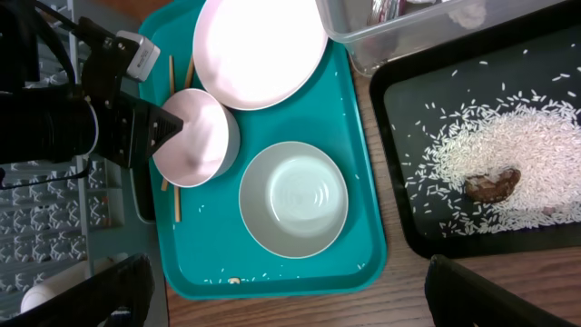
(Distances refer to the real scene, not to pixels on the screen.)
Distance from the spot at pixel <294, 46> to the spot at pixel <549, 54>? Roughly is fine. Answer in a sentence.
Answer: Measured point to point, the spot at pixel <549, 54> and the spot at pixel <294, 46> are 246mm apart.
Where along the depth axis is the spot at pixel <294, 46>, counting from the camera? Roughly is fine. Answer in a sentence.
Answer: The spot at pixel <294, 46> appears at a camera distance of 351mm.
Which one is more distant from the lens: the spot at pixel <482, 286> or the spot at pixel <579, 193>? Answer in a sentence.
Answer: Given the spot at pixel <482, 286> and the spot at pixel <579, 193>, the farther one from the lens is the spot at pixel <579, 193>.
